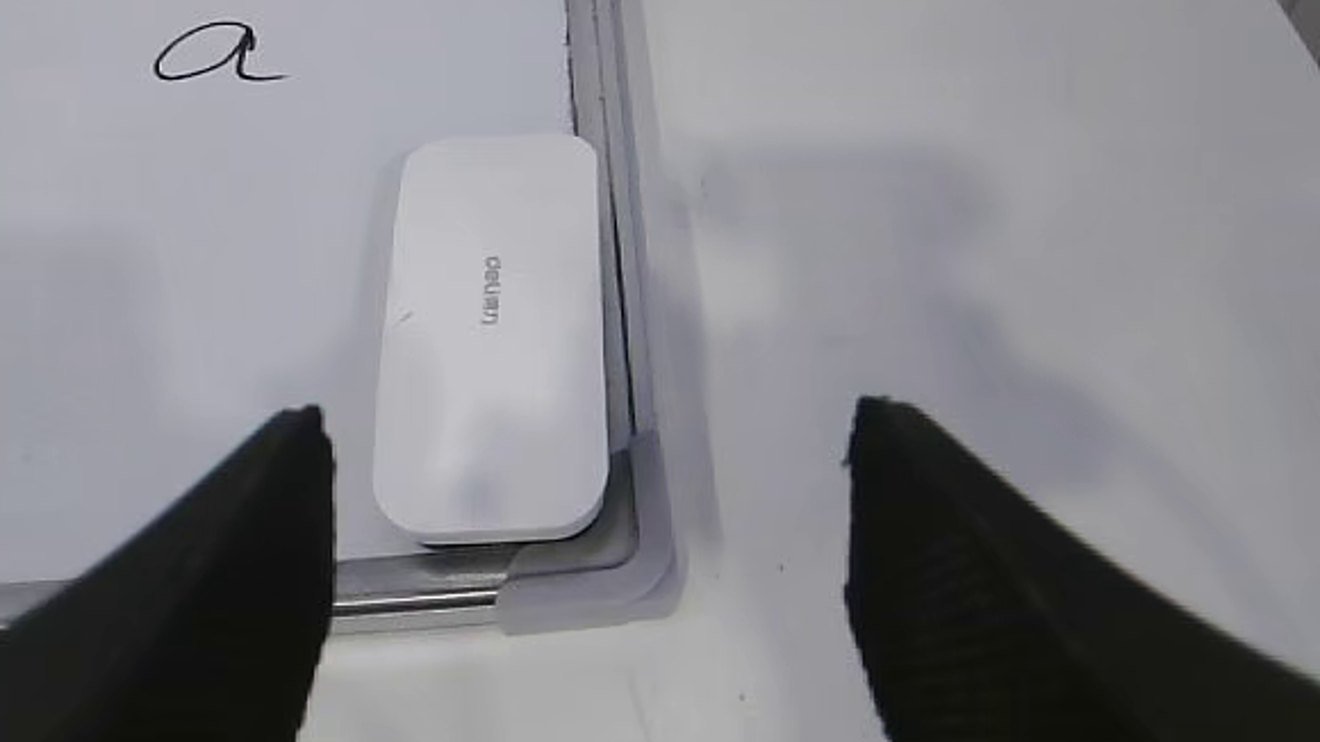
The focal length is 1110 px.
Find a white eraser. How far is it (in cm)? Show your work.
Position in the image: (495, 333)
Opposite edges: (381, 340), (601, 340)
Size in the image = 601 - 381 = 220 px
Physical size: about 6.3 cm
Depth = focal length * physical size / size in the image = 1110 * 6.3 / 220 = 31.8 cm
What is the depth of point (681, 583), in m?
0.30
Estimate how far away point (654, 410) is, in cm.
33.2
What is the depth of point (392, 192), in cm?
37.6
